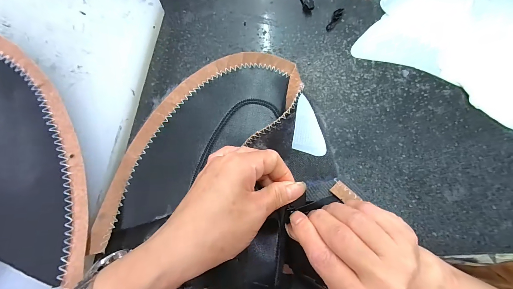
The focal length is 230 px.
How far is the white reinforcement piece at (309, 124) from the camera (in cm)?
24.6
